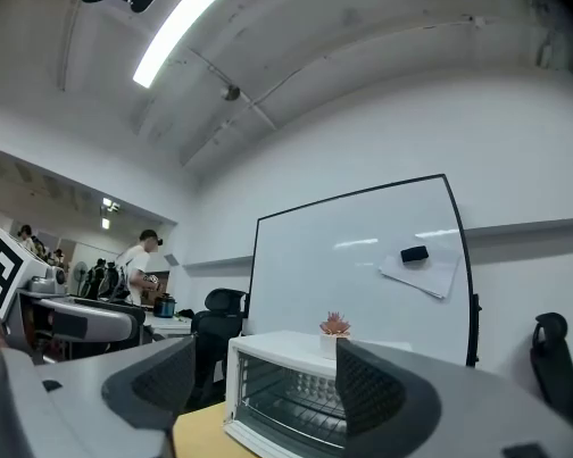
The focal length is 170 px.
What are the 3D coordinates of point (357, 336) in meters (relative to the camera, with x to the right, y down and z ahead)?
(0.325, 0.458, 0.641)

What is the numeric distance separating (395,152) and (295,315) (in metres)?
1.19

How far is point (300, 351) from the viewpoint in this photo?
300mm

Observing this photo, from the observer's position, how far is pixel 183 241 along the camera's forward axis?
2283mm

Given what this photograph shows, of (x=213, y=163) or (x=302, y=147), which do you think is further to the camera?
(x=213, y=163)

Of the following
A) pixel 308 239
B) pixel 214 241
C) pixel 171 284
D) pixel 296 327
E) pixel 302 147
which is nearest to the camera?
pixel 296 327

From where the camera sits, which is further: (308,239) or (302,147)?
(302,147)

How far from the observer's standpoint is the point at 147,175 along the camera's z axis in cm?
200.6

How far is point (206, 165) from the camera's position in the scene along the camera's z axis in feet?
8.43

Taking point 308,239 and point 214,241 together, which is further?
point 214,241

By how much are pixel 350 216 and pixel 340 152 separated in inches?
25.81

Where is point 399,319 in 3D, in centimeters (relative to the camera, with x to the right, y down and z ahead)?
(47.5, 35.0, 58.4)

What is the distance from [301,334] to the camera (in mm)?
463

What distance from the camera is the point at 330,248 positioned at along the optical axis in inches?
35.04

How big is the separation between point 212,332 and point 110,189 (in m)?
2.25

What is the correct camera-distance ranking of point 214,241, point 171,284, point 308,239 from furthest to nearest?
point 171,284
point 214,241
point 308,239

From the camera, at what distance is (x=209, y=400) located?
28.20 inches

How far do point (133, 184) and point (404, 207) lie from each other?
2886 millimetres

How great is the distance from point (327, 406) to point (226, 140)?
2669 mm

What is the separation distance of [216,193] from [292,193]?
1.30 meters

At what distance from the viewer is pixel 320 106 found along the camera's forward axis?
170.1 centimetres

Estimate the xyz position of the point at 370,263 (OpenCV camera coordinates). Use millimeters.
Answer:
(387, 147, 751)

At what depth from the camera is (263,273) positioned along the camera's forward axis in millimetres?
1067
